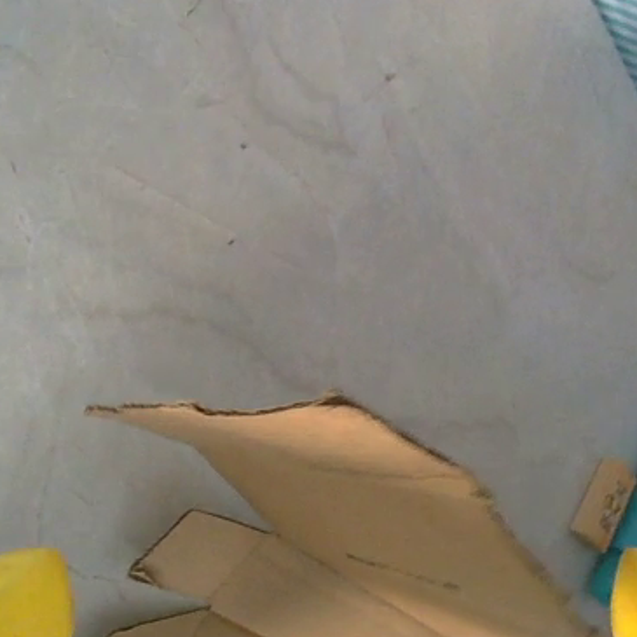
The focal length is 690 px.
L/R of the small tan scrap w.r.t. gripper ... right
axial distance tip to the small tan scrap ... 30.9 centimetres
